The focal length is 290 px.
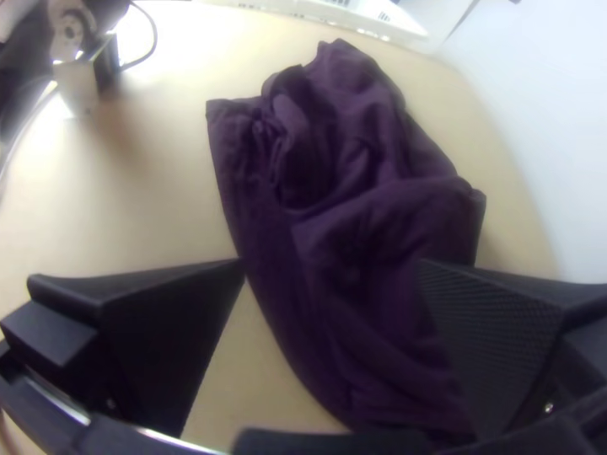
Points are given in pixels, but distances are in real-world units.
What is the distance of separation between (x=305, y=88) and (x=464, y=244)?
224mm

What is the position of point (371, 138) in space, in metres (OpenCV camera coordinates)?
(0.069, -0.091, 0.282)

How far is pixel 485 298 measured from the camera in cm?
6.3

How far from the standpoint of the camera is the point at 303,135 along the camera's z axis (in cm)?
22.6

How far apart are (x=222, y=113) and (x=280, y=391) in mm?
247

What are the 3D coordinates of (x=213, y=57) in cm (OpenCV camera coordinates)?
(-12.3, -21.6, 31.8)

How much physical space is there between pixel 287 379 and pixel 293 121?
8.03 inches

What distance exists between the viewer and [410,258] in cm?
20.2

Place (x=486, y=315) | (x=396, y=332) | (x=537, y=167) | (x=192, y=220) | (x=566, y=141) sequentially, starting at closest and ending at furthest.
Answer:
(x=486, y=315) < (x=396, y=332) < (x=192, y=220) < (x=566, y=141) < (x=537, y=167)

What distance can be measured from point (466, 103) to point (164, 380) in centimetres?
60.6

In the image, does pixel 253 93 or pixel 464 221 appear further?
pixel 253 93

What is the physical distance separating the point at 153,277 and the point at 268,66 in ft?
1.152

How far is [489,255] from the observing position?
11.89 inches

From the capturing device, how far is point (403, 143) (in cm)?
29.9

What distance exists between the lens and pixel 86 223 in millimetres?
194

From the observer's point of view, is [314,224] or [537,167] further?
[537,167]

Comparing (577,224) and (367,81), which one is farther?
(577,224)

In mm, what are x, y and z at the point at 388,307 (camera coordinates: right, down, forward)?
(61, 60, 202)

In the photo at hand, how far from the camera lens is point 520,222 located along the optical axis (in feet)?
1.159

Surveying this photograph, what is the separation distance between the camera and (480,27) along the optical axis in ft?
2.156

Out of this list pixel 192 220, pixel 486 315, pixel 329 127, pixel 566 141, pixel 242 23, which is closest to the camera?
pixel 486 315

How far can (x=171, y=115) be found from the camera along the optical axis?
263 millimetres

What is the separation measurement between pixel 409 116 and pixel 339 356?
32.5 centimetres
